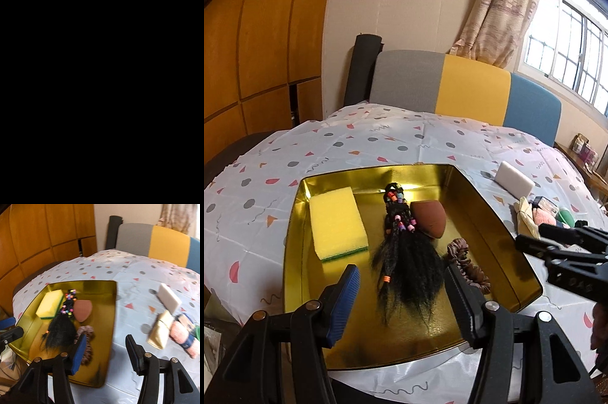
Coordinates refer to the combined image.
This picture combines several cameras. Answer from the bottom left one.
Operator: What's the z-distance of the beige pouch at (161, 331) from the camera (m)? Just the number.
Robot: 0.177
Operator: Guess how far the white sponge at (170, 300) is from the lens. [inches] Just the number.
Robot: 9.2
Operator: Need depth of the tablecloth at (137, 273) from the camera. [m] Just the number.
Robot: 0.444
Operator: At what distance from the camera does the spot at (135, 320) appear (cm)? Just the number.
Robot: 23.9
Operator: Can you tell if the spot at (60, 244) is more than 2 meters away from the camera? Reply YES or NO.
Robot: NO
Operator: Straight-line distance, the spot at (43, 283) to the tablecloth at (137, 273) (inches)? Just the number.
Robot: 20.8
